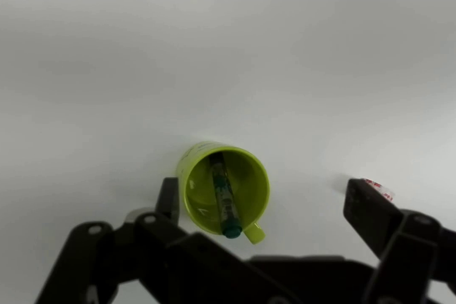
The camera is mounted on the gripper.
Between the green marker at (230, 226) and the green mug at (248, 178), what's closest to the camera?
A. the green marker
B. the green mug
A
